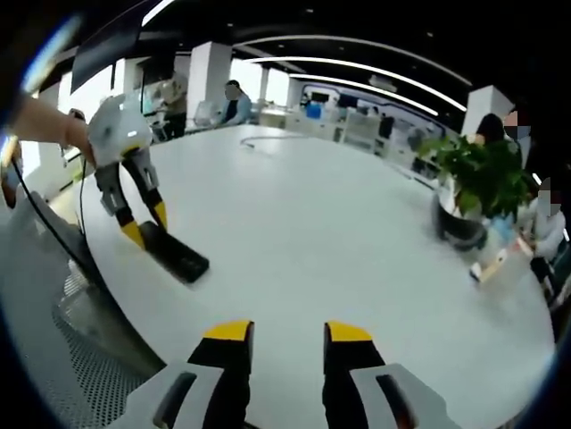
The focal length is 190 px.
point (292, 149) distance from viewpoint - 27.4 inches
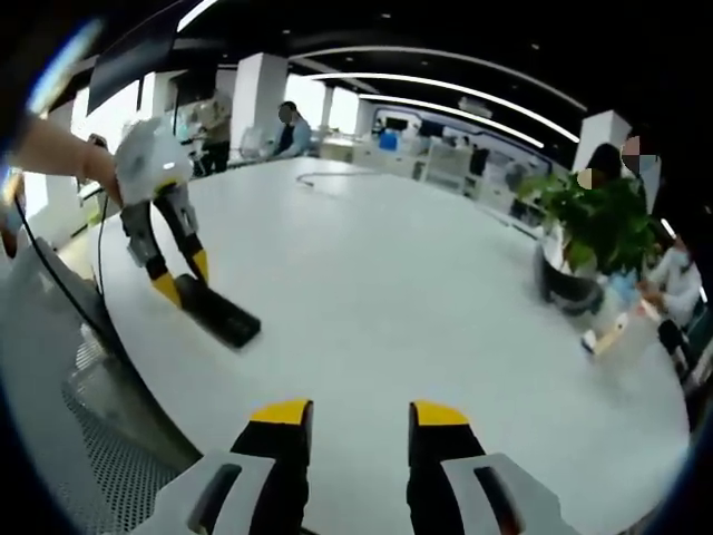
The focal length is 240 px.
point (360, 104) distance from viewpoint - 168.6 inches
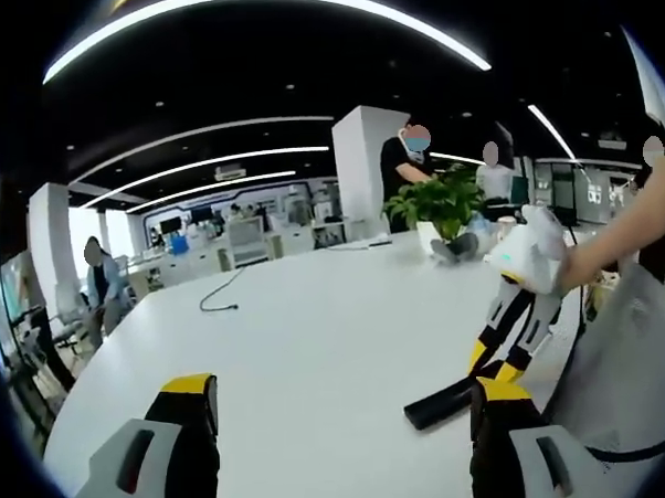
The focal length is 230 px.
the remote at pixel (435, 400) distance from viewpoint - 7.4 inches
